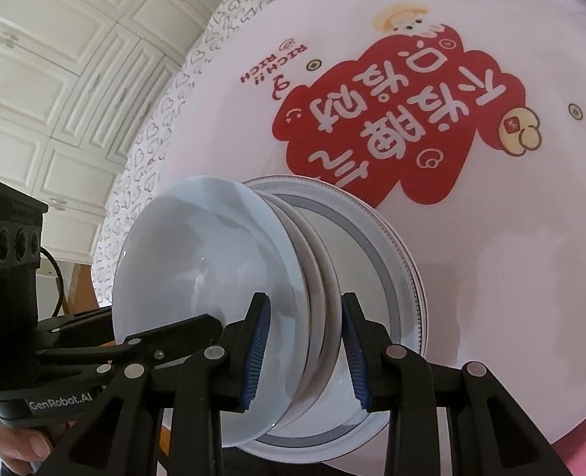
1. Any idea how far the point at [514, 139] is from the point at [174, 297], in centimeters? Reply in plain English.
Somewhere around 25.1 cm.
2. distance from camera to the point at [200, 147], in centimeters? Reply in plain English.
It's roughly 28.3 cm from the lens.
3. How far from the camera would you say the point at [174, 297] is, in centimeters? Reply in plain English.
Close to 14.6 cm.
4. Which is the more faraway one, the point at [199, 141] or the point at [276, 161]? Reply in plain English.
It's the point at [199, 141].
